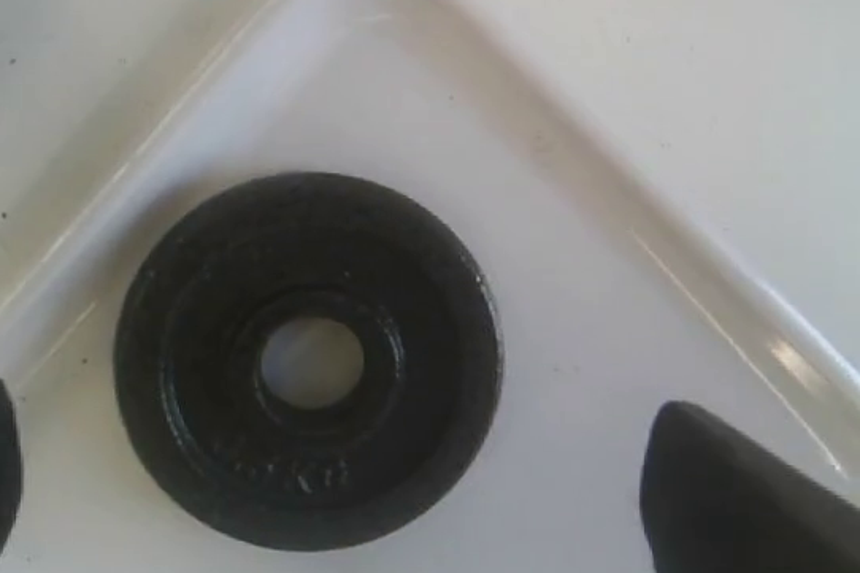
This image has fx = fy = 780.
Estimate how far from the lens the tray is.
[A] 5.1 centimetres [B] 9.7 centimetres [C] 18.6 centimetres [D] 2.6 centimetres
C
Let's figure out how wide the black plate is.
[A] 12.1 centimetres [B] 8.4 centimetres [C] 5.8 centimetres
B
